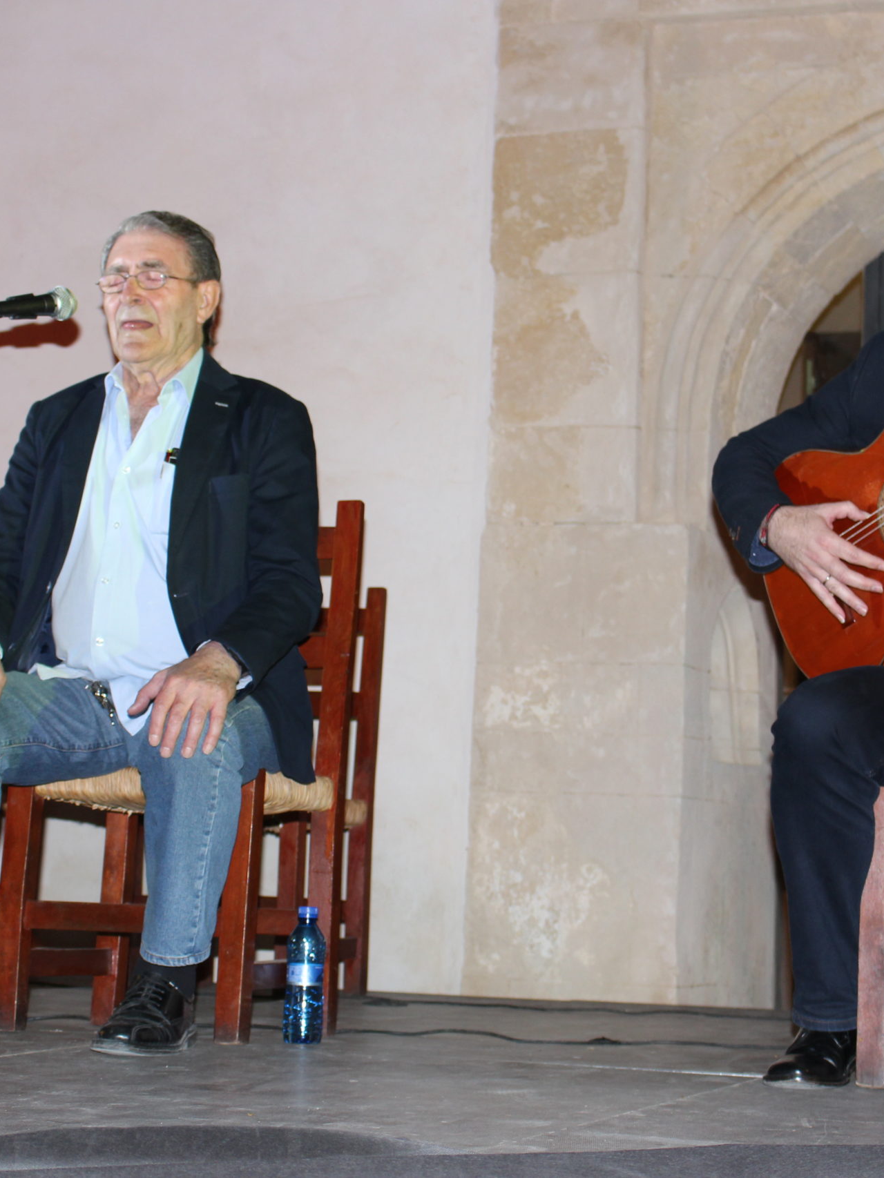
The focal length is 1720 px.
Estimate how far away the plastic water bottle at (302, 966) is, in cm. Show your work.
Edges: (308, 905), (302, 1044)
Real size ≈ 23.0 cm
Size in the image = √((308 - 302)² + (1044 - 905)²) = 139 px
Distance = focal length × real size / size in the image = 1720 × 23.0 / 139 = 284.6 cm
